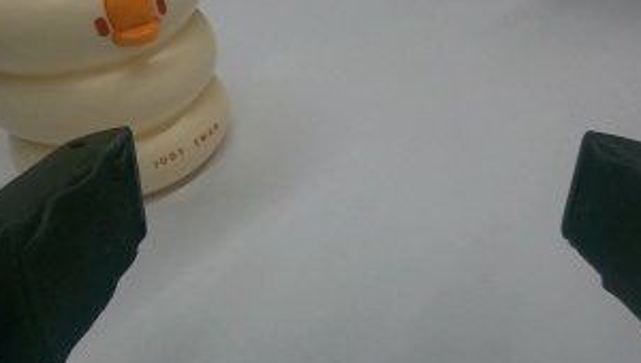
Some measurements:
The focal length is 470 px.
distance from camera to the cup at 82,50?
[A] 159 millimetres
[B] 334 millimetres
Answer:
A
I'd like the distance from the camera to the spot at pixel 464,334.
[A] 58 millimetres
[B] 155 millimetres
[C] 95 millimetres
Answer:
B
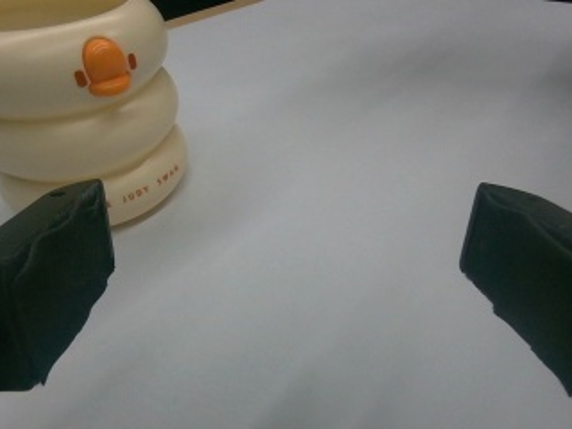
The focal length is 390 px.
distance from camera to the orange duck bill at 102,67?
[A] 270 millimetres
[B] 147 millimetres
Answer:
B
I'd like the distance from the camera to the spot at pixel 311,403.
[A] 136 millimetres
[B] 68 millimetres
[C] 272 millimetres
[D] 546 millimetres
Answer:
A
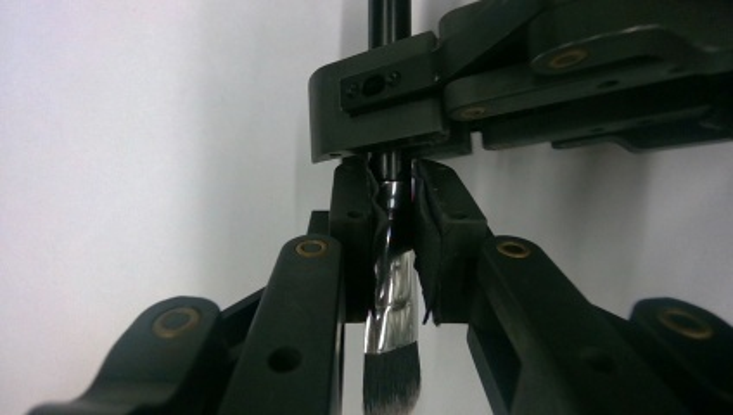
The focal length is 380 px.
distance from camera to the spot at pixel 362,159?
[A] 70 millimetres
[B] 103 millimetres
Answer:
B
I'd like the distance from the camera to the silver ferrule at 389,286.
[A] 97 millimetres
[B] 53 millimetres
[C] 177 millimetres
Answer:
A
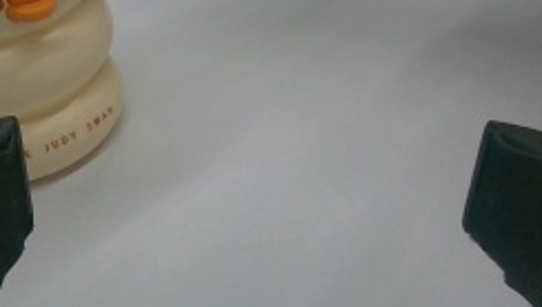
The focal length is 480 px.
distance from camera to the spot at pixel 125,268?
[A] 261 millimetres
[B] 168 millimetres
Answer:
B
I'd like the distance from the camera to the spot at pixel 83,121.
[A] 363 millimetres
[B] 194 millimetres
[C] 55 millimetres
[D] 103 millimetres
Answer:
B
